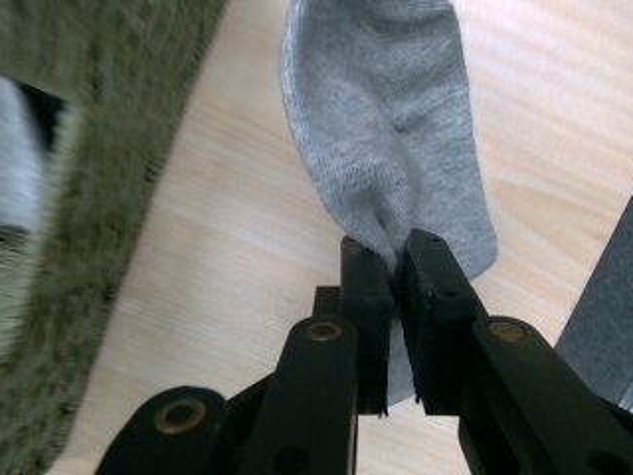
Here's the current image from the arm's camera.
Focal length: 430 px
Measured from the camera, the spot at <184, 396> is 6.2 cm away.
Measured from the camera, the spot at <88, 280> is 16.6 cm away.
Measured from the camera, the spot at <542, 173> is 18.0 cm away.
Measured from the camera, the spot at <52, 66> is 10.4 cm away.
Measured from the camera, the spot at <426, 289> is 8.2 cm away.
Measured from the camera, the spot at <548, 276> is 18.7 cm away.
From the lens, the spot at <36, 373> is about 15.7 cm away.
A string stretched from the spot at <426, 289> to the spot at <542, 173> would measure 13.2 cm.
